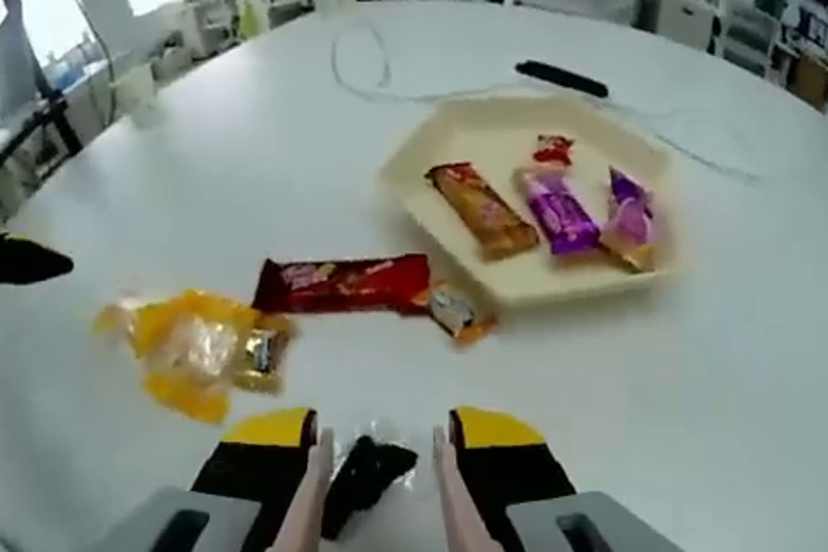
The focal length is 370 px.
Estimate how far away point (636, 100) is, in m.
0.337
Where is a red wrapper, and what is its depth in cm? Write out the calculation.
Pixel: (379, 282)
Edge pixels: (259, 283), (427, 283)
Apparent size = 427 - 259 = 168 px
True size: about 9.4 cm
Depth = focal length * true size / apparent size = 370 * 9.4 / 168 = 20.7 cm
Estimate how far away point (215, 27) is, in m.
3.419
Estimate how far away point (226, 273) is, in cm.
22.7
